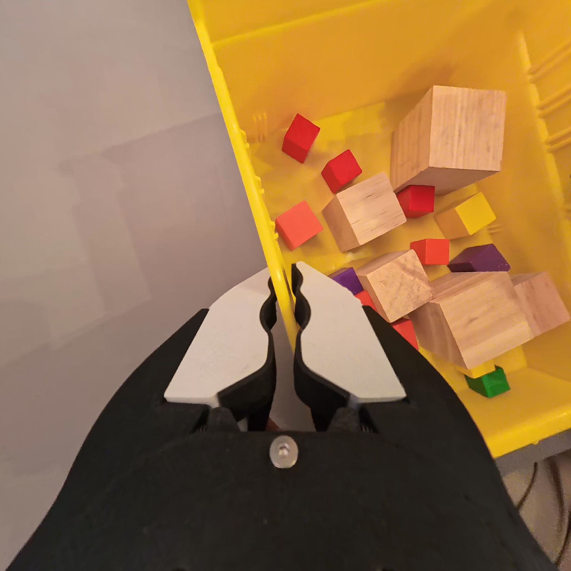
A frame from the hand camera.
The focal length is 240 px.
Question: Farther one, pixel 316,108 or pixel 398,537?
(A) pixel 398,537
(B) pixel 316,108
Answer: B

Question: How far into the scene is pixel 200,321, counting from the camera?
(A) 4 cm
(B) 9 cm
Answer: B

Question: is pixel 476,159 further away than 9.6 cm from cam
(A) No
(B) Yes
Answer: B

Question: What's the camera's distance to pixel 424,536?
(A) 1 cm
(B) 4 cm
(C) 2 cm
Answer: B

Question: what is distance between pixel 244,183 and pixel 424,536
(A) 21 cm
(B) 11 cm
Answer: B

Question: what is distance of pixel 319,379 to the camera
(A) 5 cm
(B) 2 cm
(C) 7 cm
(D) 3 cm
Answer: C

Question: What's the camera depth reading for pixel 244,183?
(A) 10 cm
(B) 5 cm
(C) 20 cm
(D) 40 cm
Answer: A

Question: How far are pixel 476,159 and pixel 398,537 from each other?
(A) 20 cm
(B) 11 cm
(C) 6 cm
(D) 3 cm
Answer: A

